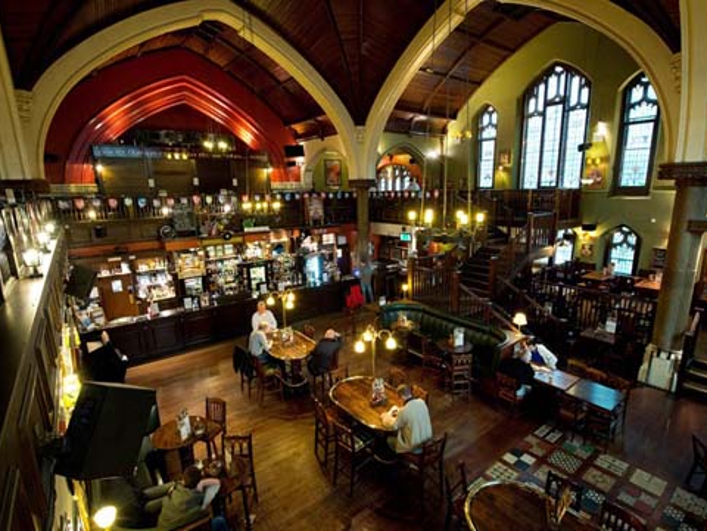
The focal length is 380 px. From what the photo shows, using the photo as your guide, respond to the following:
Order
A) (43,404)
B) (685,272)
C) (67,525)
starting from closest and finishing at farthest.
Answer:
(43,404) → (67,525) → (685,272)

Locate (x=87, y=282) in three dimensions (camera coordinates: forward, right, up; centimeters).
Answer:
(593, -399, -25)

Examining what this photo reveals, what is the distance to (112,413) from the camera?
226 cm

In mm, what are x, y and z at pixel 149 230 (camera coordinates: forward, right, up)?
(11498, -5968, 1018)

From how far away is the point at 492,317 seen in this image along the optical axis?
858 cm

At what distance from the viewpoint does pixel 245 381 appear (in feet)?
28.5

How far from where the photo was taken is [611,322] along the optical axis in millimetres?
9076

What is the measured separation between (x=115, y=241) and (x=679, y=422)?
13.8m

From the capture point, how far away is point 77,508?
3.84 m

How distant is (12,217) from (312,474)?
4.90m

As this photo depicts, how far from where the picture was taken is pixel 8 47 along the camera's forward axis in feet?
25.6

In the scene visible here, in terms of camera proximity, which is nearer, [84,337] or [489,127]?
[84,337]

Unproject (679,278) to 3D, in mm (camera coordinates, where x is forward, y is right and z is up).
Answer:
(7571, 6677, -255)

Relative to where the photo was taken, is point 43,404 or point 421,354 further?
point 421,354

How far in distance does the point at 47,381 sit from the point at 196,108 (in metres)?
15.3

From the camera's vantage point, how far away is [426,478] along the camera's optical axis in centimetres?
561

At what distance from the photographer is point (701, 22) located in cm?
623

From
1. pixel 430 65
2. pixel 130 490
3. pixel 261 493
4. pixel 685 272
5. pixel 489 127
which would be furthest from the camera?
pixel 489 127

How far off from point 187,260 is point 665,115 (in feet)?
41.2

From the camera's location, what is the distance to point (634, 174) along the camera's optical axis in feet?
41.3

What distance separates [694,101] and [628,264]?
764 centimetres

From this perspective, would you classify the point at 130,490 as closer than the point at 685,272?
Yes

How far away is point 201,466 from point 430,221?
10903mm
